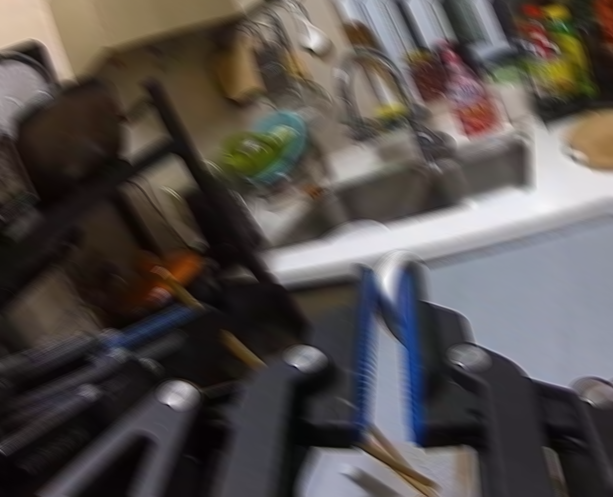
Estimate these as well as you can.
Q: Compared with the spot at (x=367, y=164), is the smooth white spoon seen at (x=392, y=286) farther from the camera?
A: no
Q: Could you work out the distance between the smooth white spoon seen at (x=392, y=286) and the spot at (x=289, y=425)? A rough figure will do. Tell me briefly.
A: About 6 centimetres, straight-line.
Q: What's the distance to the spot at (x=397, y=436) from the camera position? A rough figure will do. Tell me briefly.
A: The depth is 46 centimetres.
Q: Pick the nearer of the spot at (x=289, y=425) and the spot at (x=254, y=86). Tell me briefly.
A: Closer: the spot at (x=289, y=425)
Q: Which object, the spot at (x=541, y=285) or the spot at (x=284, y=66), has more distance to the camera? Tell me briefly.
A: The spot at (x=284, y=66) is further away.
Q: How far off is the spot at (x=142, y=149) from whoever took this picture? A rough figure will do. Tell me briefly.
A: The spot at (x=142, y=149) sits about 112 centimetres away.
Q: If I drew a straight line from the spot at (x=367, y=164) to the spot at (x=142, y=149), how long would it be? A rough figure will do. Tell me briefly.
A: That's roughly 71 centimetres.
